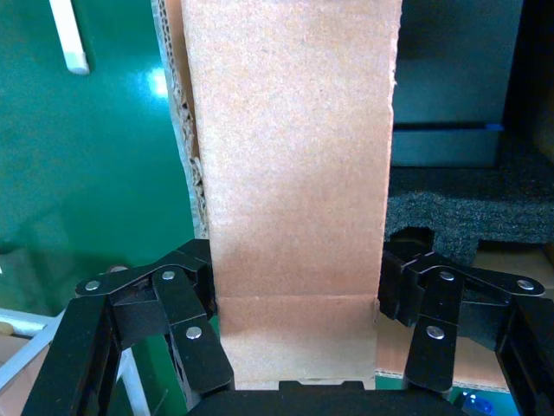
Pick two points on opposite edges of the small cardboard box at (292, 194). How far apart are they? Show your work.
Actual span ≈ 5.5 cm
Edges: (206, 194), (386, 194)
Span in the image = 386 - 206 = 180 px
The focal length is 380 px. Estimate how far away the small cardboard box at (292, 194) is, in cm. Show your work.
Distance from the camera = focal length * actual span / span in the image = 380 * 5.5 / 180 = 11.6 cm
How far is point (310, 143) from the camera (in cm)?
11.1
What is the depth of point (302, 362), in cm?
13.5
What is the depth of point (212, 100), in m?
0.107
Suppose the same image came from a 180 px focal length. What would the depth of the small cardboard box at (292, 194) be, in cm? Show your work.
Distance from the camera = focal length * actual span / span in the image = 180 * 5.5 / 180 = 5.5 cm
